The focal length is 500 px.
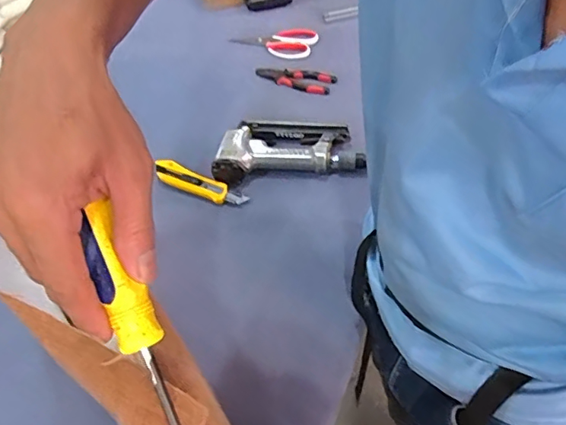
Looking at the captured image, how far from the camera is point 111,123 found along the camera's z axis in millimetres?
258

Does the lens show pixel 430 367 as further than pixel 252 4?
No

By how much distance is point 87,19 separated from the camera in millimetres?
270

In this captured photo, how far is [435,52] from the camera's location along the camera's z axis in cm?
27.7

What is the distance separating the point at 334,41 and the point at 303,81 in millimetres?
152

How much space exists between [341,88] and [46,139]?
2.354ft

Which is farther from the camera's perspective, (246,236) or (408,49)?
(246,236)

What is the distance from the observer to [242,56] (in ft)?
3.332

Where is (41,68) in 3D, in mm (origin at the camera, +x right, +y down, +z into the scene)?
(-117, -70, 255)

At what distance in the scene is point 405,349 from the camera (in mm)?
484

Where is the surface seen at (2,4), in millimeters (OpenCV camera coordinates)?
(-854, -636, 1616)

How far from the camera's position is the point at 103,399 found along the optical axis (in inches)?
12.65

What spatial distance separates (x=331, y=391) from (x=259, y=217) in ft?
0.923

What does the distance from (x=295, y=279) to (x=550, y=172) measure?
0.438 meters

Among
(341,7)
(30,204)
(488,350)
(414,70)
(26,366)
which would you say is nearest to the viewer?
(30,204)

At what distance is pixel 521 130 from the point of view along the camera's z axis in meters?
0.242

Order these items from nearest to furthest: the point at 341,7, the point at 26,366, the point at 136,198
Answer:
the point at 136,198, the point at 26,366, the point at 341,7

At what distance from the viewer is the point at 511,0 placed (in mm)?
201

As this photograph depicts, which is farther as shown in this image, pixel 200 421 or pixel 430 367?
pixel 430 367

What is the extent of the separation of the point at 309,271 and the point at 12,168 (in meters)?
0.455

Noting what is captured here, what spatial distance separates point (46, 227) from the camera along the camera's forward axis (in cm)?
24.0

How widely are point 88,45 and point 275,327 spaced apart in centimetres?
40.8

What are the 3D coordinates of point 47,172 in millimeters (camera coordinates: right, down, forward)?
(-107, -18, 238)
